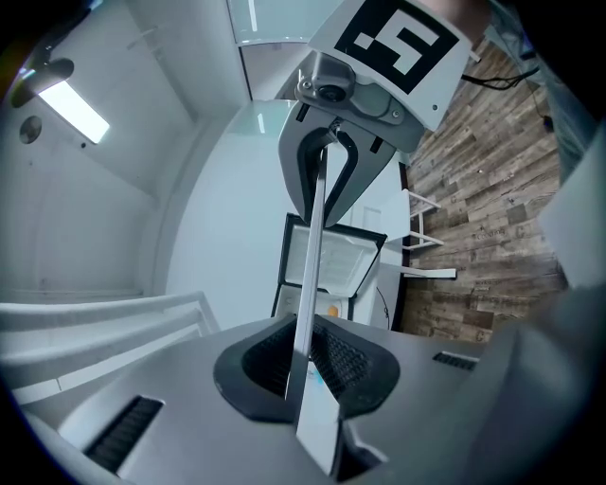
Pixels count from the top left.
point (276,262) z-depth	129 centimeters
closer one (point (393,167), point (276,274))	point (276,274)
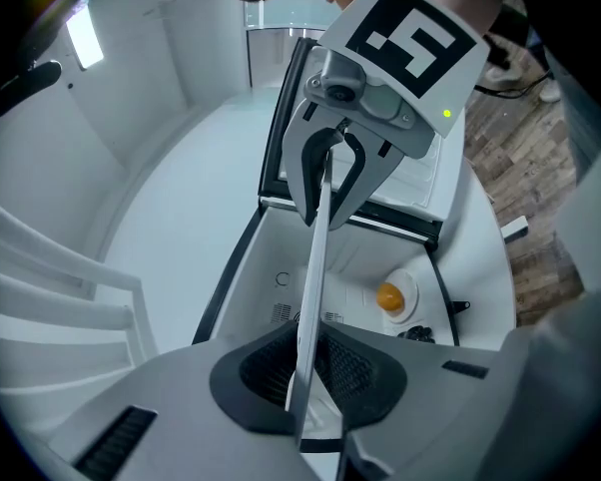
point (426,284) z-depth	29 centimeters
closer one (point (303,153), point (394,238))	point (303,153)
